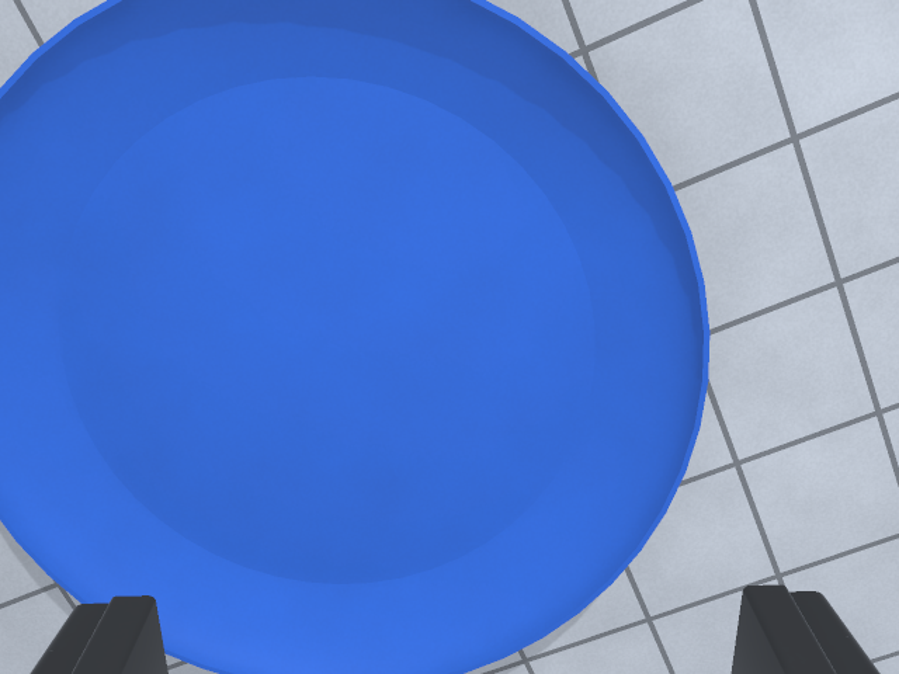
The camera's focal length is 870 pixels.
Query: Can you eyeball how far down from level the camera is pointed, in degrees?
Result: 71
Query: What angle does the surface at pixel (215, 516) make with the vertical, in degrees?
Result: 90
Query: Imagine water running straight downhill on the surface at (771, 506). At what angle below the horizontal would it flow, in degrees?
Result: 0
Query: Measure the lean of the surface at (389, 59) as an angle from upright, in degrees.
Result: 69
